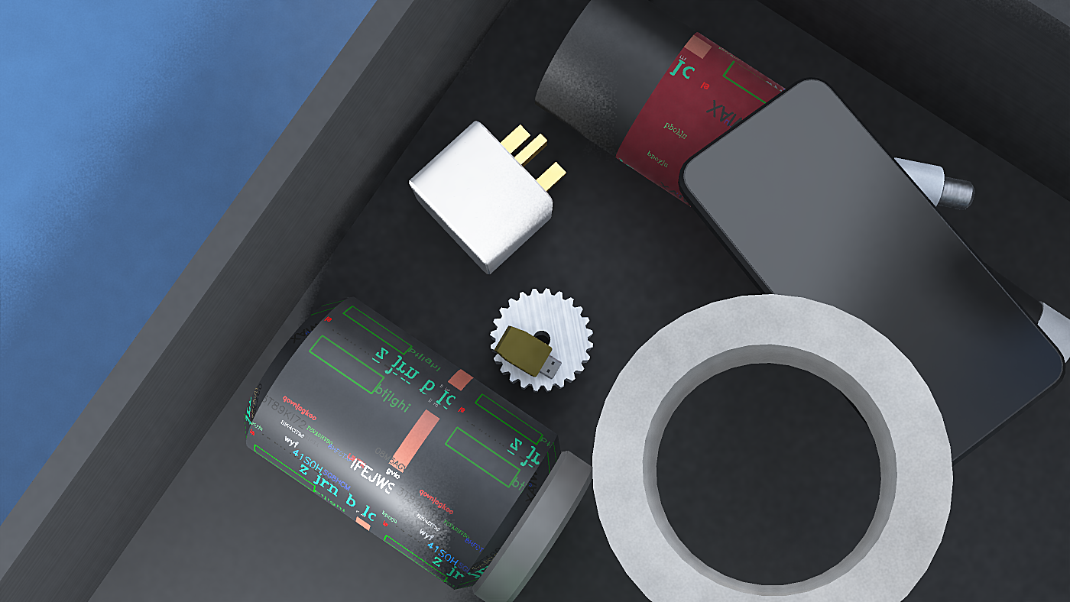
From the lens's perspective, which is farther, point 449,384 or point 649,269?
point 649,269

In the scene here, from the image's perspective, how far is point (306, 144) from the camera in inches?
14.88

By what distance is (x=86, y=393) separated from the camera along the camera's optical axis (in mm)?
488

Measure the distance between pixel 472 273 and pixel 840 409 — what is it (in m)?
0.167

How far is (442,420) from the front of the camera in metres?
0.417

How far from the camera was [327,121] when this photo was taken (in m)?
0.379

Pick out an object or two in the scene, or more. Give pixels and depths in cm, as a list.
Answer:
- plug (487, 192): 45.1 cm

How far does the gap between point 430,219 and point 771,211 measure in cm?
15.4

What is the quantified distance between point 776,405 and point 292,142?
233mm

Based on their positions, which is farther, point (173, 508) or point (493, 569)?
point (173, 508)

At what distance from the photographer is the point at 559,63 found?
17.57 inches

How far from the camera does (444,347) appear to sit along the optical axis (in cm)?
48.8

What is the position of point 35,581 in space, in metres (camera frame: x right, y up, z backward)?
(-0.172, -0.097, -0.395)

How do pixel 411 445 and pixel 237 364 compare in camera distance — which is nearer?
pixel 411 445

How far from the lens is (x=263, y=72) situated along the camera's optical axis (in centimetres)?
50.4

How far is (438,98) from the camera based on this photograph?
496 millimetres

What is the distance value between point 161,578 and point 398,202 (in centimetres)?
18.6

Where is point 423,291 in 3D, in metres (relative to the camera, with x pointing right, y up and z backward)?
(-0.048, 0.004, -0.490)
